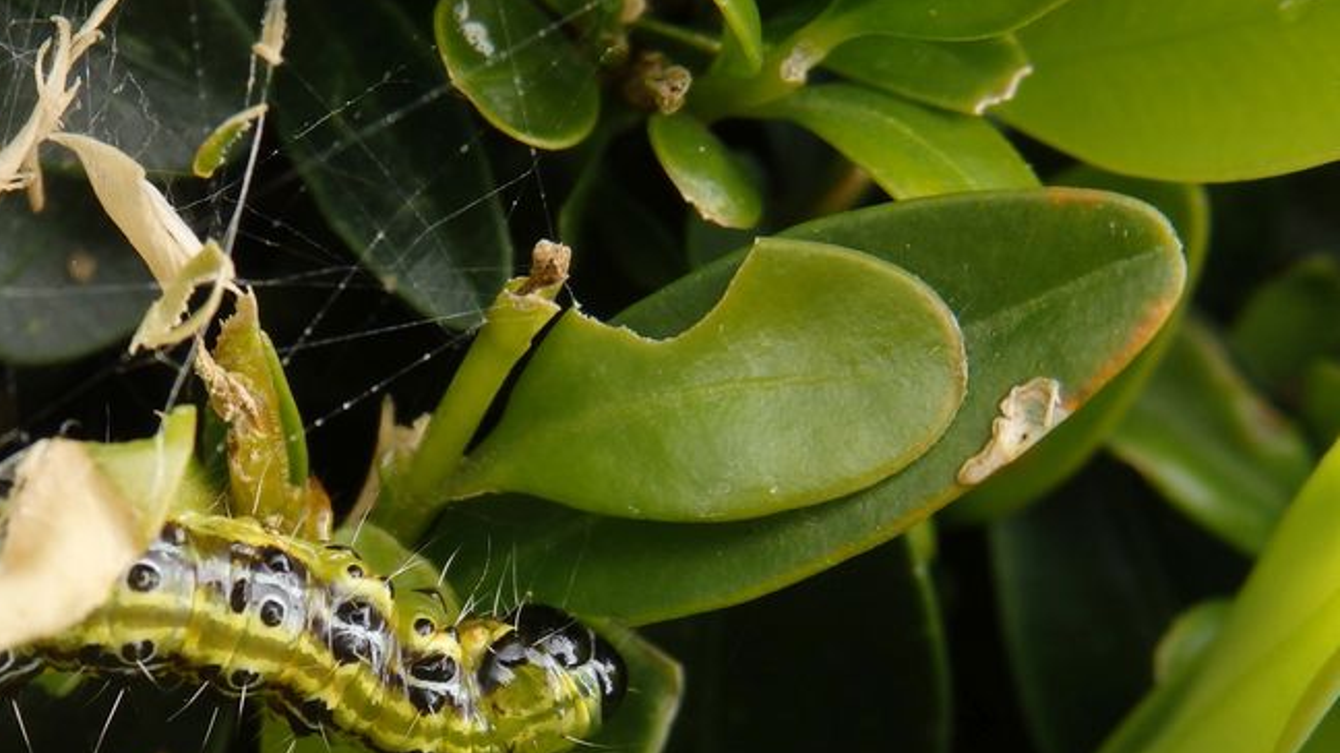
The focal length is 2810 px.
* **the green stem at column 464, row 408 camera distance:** 91mm
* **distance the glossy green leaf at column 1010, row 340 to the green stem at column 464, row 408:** 17mm
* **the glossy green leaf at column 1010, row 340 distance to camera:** 87mm
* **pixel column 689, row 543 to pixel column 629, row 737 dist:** 9mm
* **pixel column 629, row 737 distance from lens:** 96mm
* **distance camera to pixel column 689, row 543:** 90mm
